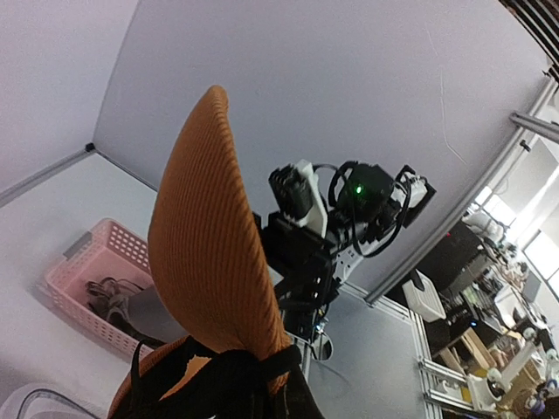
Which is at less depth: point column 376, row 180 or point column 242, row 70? Point column 376, row 180.
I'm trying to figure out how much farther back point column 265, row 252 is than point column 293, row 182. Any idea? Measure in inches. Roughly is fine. 4 in.
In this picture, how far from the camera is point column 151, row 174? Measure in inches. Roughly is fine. 34 in.
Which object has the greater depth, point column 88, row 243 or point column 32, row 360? Point column 88, row 243.
